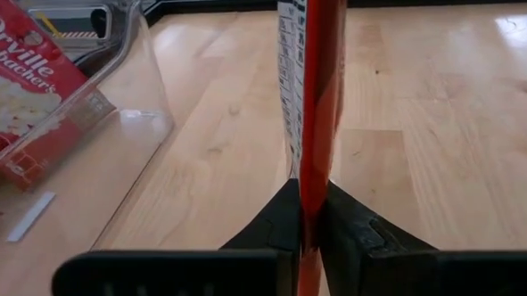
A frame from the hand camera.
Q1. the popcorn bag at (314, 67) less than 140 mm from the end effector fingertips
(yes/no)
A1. yes

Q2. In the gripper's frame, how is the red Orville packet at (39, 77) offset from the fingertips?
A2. 200 mm to the left, 30 mm up, 130 mm forward

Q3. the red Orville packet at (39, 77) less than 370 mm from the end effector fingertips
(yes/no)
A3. yes

